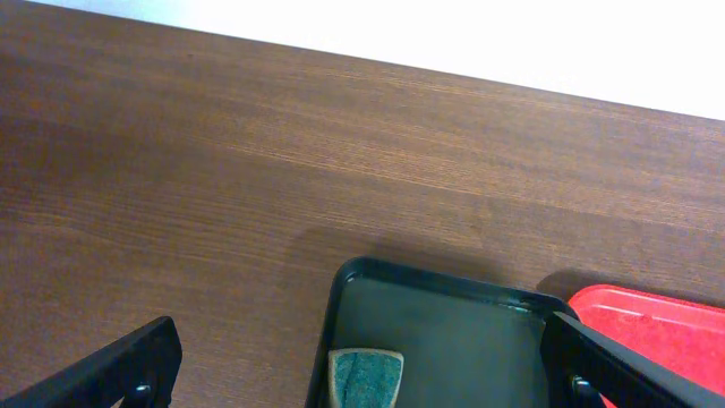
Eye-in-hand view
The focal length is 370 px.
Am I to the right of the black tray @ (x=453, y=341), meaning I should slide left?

no

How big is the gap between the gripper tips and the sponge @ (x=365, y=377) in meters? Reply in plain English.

The straight-line distance between the gripper tips and the sponge @ (x=365, y=377) is 0.19 m.

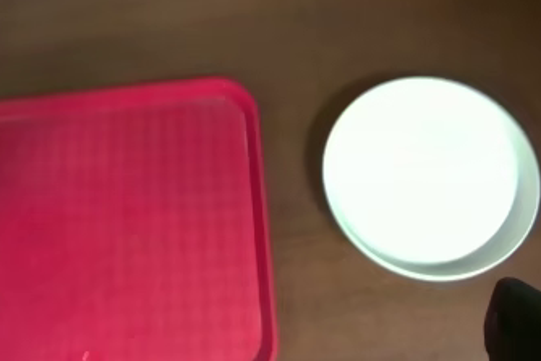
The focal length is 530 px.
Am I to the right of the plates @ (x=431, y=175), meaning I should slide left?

no

